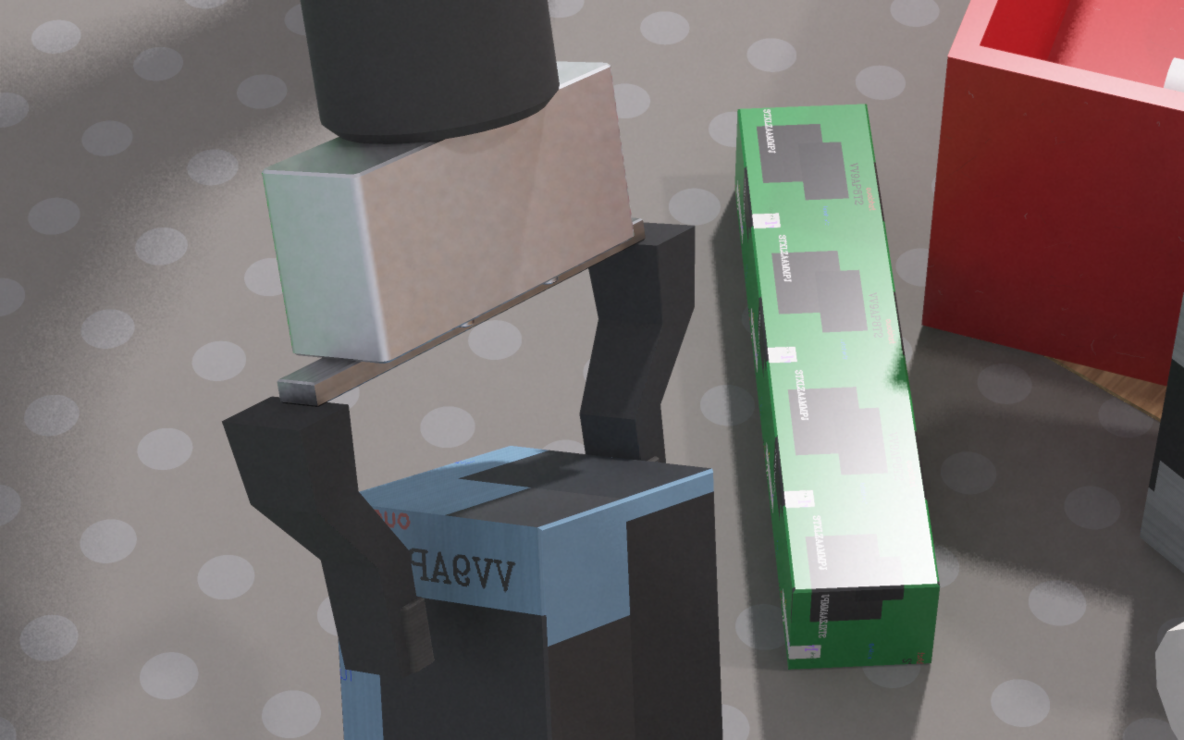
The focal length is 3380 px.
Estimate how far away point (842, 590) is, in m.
0.993
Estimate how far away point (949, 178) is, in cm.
106.1
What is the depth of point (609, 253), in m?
0.864
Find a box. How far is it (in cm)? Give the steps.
Location: (833, 392)
Edge pixels: (757, 394), (907, 378)
Size in pixels = √((907 − 757)² + (394 − 378)²) = 151 px
Physical size ≈ 4.9 cm
Depth = focal length × physical size / size in pixels = 3380 × 4.9 / 151 = 109.7 cm
